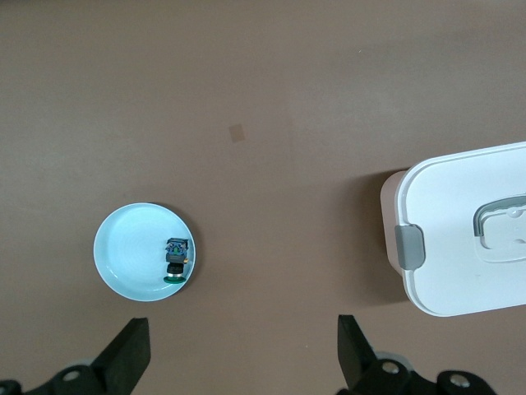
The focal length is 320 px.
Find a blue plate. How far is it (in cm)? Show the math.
Location: (132, 238)
Edge pixels: (144, 203), (144, 300)
Size in pixels = 300 - 203 = 97 px
Actual size ≈ 18.3 cm
Distance from the camera = focal length × actual size / size in pixels = 320 × 18.3 / 97 = 60.4 cm
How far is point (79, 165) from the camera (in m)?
0.58
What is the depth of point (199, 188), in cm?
59.0
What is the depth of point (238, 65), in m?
0.57
